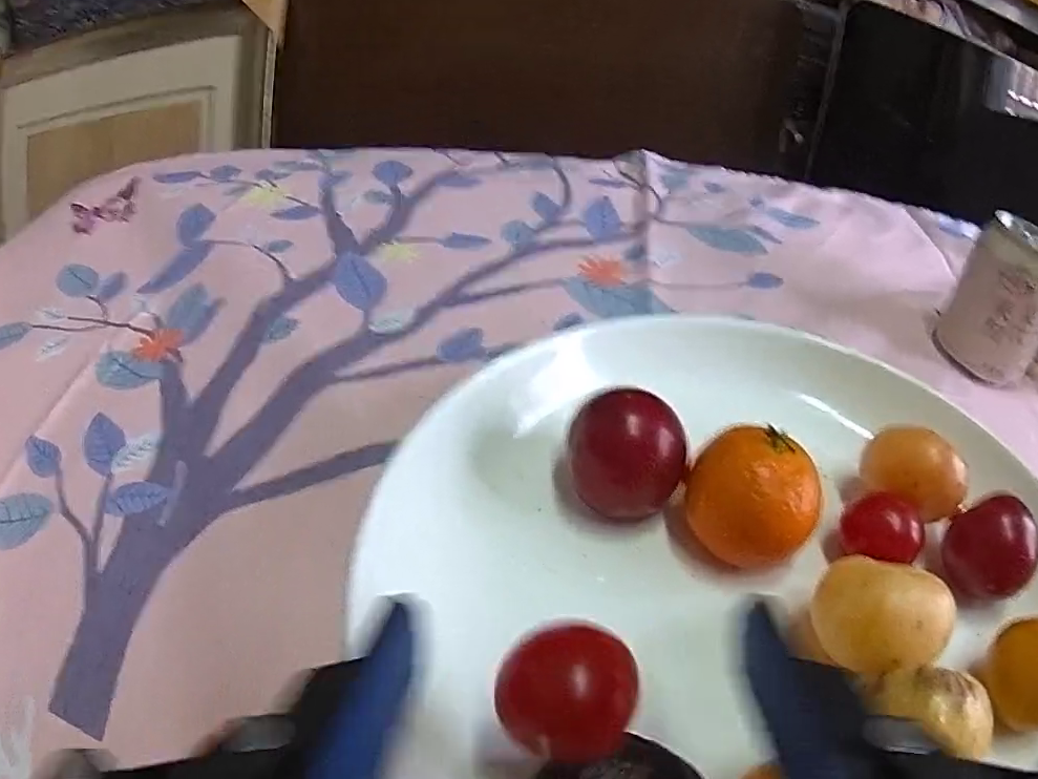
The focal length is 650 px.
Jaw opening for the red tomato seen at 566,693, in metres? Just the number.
0.027
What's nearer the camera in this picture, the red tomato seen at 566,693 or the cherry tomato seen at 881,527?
red tomato
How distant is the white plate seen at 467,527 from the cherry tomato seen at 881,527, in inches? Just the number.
5.2
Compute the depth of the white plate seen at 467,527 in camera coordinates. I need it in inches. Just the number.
7.5
